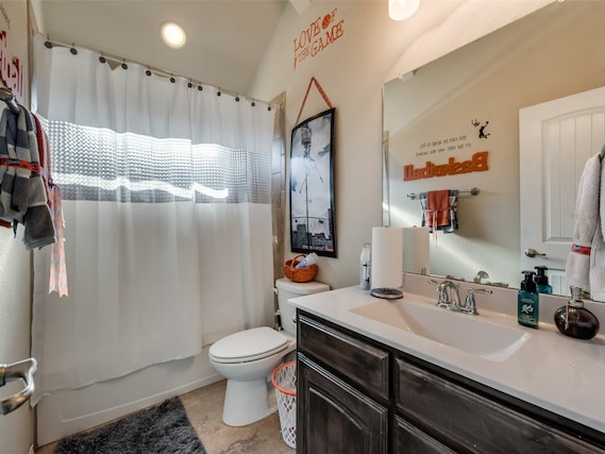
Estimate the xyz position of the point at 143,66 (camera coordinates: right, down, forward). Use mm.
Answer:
(-973, -978, 1642)

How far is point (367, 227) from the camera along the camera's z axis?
151 cm

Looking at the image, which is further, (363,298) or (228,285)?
(228,285)

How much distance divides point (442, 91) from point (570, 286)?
2.87 ft

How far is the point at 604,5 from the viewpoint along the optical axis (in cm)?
82

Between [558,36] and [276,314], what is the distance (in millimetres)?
1991

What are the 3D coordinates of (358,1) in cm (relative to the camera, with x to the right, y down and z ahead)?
(31, -125, 149)

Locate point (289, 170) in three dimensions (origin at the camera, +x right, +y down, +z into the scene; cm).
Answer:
(-10, -43, 207)

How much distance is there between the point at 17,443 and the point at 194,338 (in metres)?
0.84

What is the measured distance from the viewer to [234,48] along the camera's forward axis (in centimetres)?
214

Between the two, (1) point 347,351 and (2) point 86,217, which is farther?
(2) point 86,217

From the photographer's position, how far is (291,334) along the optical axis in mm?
1809

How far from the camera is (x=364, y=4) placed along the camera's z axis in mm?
1466

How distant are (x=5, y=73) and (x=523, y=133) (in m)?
1.81

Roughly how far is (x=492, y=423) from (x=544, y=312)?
518 mm

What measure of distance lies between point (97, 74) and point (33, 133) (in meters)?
0.93

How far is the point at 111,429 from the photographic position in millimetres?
1526

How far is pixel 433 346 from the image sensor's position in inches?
29.1

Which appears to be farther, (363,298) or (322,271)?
(322,271)

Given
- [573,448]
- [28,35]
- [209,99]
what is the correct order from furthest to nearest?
[209,99], [28,35], [573,448]

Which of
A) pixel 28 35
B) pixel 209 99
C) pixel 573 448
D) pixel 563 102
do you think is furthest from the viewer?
pixel 209 99

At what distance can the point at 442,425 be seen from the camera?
2.18 feet

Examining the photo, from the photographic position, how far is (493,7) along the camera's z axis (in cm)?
102
